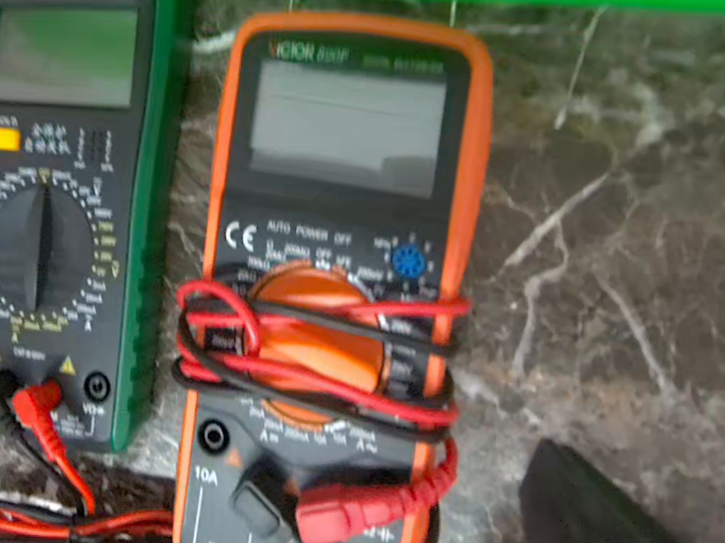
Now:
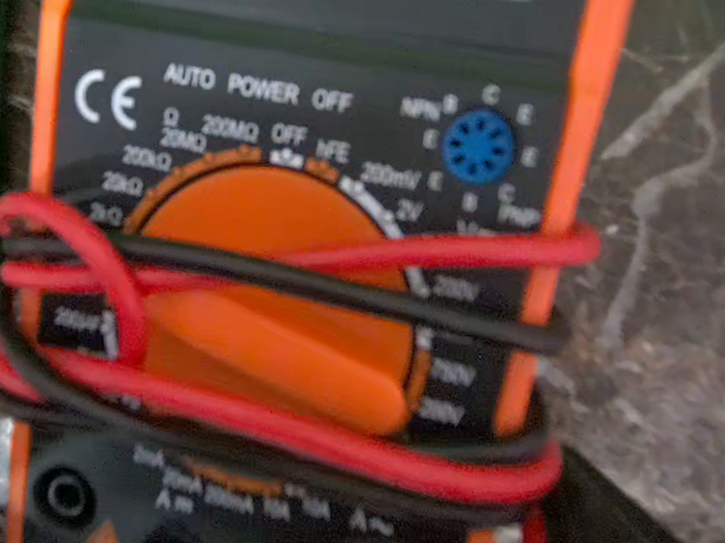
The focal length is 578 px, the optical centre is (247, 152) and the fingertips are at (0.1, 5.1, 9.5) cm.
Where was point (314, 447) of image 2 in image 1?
[342, 397]
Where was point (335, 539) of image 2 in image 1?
[349, 455]
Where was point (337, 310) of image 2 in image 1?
[348, 336]
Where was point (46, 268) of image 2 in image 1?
[210, 315]
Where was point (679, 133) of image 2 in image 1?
[546, 251]
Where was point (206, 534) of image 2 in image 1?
[284, 456]
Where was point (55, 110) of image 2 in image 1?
[216, 241]
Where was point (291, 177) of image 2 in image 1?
[324, 274]
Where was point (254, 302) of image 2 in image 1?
[309, 331]
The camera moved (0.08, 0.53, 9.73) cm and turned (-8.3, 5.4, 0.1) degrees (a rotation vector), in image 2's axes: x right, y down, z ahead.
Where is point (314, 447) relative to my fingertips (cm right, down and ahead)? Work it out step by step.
Match in image 1: (342, 397)
Lens distortion: small, but non-square pixels can throw off triangulation
Depth ≈ 7.2 cm
Right of the camera ≈ 0.8 cm
Down from the camera ≈ 3.4 cm
Offset = (right, down, depth) - fingertips = (0.8, 3.4, 7.2) - (0.1, 5.1, 9.5) = (0.7, -1.7, -2.3) cm
If I closed now, would that point be between the fingertips? no
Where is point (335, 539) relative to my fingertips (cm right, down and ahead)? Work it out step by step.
Match in image 1: (349, 455)
Lens distortion: small
Corrected for the turn = (349, 455) rotated by (8.3, -5.4, -0.1) degrees = (289, 352)
Disparity in y = 352 - 539 = -187 px
Pixels from centre = 352 - 152 = 200 px
Depth = (focal length × move down - pixels from centre × move ahead) / disparity = (578 × 0.53 - 200 × 9.73) / (-187) = (306.34 - 1946) / (-187) = -1639.66 / (-187) = 8.8 cm
Right of the camera ≈ 1.3 cm
Down from the camera ≈ 5.5 cm
Offset = (right, down, depth) - fingertips = (1.3, 5.5, 8.8) - (0.1, 5.1, 9.5) = (1.2, 0.4, -0.7) cm
If I closed now, would that point be between the fingertips? yes
